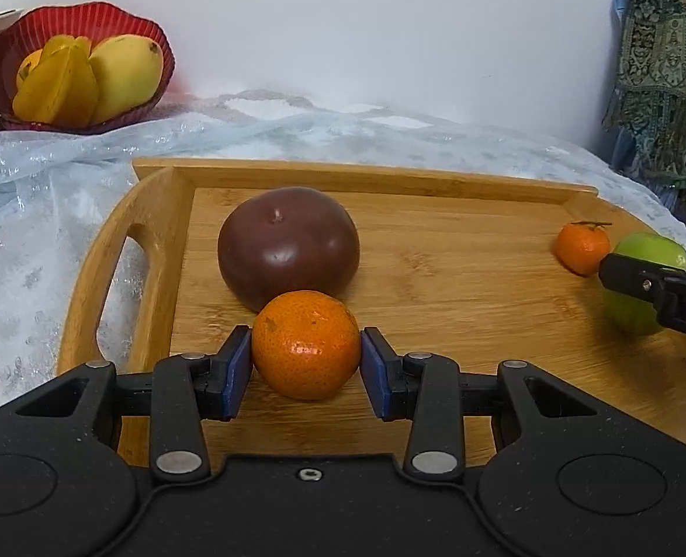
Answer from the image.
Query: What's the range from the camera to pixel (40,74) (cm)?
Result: About 27.7 cm
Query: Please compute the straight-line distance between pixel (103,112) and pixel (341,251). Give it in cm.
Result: About 29.8 cm
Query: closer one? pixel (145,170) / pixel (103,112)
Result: Pixel (145,170)
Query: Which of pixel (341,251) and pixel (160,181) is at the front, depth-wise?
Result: Pixel (341,251)
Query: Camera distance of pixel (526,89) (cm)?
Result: About 62.4 cm
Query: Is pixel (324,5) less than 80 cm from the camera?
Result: Yep
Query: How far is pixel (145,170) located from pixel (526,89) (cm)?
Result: About 61.5 cm
